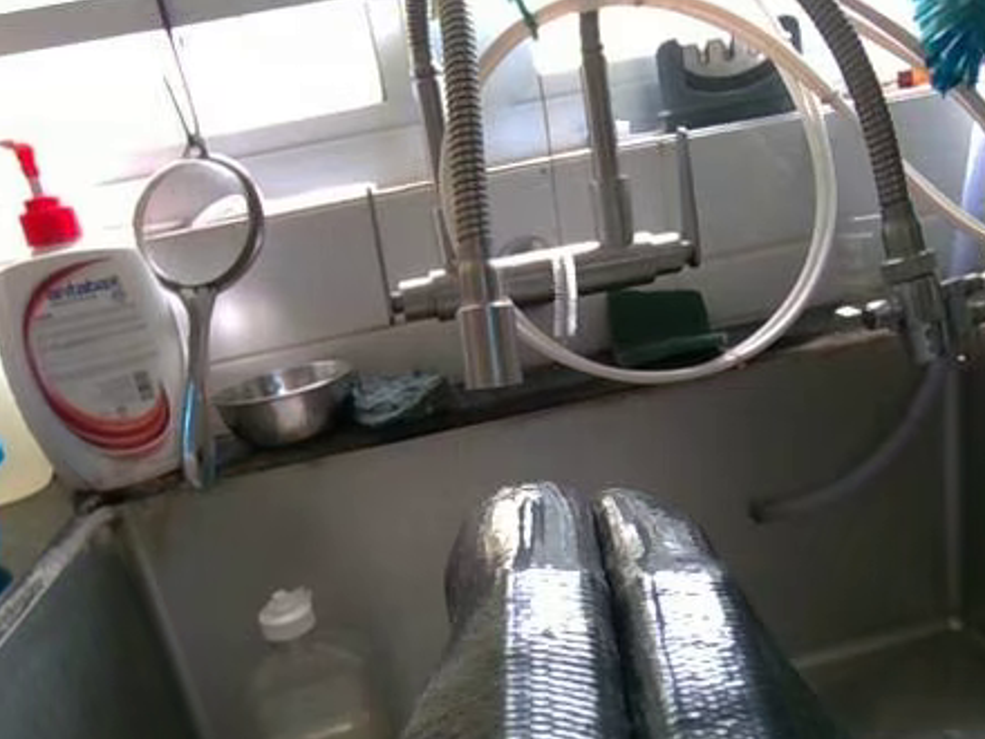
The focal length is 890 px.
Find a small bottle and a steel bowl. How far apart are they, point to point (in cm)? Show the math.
Small bottle: at (321, 731), depth ~ 49.9 cm
Steel bowl: at (285, 406), depth ~ 51.5 cm
Gap in the image plane ~ 18.5 cm
Depth gap = 51.5 - 49.9 = 1.6 cm
Total distance = sqrt(gap in the image plane**2 + depth gap**2) = sqrt(18.5**2 + 1.6**2) = 18.6 cm
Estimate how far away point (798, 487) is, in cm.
58.4
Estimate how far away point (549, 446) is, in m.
0.550
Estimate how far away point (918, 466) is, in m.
0.590
